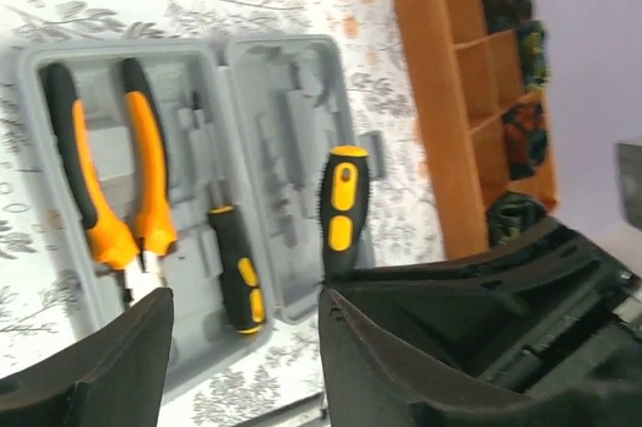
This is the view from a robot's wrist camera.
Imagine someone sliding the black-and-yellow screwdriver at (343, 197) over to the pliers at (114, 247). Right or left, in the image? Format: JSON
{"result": "left"}

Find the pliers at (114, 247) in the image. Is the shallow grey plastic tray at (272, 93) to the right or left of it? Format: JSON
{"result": "right"}

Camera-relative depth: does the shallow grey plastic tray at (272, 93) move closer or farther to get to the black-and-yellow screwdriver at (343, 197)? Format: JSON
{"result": "closer"}

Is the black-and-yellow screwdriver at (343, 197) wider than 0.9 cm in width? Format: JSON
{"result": true}

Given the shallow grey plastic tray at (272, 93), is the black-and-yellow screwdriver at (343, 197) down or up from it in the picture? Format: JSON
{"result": "down"}

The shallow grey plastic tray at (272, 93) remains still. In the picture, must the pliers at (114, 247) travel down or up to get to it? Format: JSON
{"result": "up"}

